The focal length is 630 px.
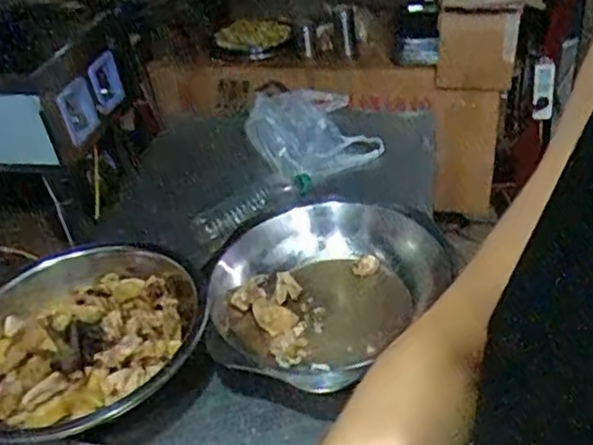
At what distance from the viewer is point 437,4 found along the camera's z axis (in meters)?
1.93

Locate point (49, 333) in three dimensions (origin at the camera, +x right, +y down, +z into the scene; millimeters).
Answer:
(-308, 139, 814)

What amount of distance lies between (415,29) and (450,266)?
1.27m

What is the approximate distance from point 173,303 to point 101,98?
1.52 metres

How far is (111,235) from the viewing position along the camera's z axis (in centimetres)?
271.2

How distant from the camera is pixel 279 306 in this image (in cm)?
92.0

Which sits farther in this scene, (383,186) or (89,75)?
(89,75)

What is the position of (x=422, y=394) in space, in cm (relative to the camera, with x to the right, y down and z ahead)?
(7.5, 10.3, 37.2)

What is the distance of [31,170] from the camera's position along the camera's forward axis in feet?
6.54

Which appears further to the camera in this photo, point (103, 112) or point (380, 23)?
point (103, 112)

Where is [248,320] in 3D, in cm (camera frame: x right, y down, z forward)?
(-6.6, 13.7, 88.5)

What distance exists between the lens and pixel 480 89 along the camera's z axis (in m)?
1.90

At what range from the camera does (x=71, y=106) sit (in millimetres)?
1975

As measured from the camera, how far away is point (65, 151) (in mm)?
2039

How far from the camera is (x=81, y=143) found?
6.961 feet

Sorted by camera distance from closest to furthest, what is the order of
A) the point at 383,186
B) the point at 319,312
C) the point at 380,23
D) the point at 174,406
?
the point at 174,406
the point at 319,312
the point at 383,186
the point at 380,23

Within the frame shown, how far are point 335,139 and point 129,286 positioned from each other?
586 millimetres

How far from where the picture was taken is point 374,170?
1.28 metres

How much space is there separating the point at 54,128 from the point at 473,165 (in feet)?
4.23

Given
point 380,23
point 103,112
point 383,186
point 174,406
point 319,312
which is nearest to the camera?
point 174,406

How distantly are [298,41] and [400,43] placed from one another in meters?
0.45

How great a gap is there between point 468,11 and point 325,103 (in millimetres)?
713

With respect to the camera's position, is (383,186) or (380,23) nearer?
(383,186)
